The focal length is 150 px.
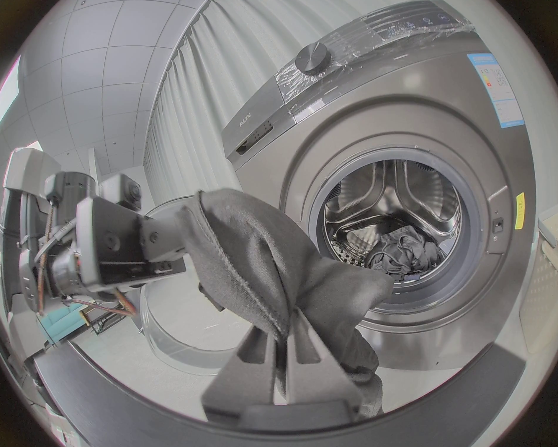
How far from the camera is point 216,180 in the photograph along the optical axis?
127.0cm

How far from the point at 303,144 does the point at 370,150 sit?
4.52 inches

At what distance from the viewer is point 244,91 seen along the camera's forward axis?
806 mm

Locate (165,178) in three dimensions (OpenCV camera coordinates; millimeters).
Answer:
(-1866, -735, 2115)

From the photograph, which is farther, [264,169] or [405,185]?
[405,185]

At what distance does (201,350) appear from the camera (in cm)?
29.1

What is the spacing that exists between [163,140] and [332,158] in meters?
2.65

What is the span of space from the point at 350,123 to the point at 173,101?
2.24 m

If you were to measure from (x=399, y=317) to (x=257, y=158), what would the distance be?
47.6 cm

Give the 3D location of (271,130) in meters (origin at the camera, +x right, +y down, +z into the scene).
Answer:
(-0.015, -0.186, 0.277)

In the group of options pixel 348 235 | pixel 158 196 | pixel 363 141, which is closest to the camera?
pixel 363 141

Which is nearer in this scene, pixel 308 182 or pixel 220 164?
pixel 308 182

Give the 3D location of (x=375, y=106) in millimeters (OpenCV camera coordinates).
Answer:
(139, -169, 164)

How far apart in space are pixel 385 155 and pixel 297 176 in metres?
0.16

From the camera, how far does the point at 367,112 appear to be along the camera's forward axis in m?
0.18

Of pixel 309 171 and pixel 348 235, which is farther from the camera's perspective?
pixel 348 235

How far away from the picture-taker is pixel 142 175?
3016 mm

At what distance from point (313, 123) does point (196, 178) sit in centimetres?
158.2

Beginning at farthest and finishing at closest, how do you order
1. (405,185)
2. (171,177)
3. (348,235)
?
(171,177)
(348,235)
(405,185)

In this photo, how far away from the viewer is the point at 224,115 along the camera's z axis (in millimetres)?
967

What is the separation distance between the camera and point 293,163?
0.929 ft

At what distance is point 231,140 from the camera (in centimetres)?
34.3

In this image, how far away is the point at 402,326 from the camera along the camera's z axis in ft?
0.82
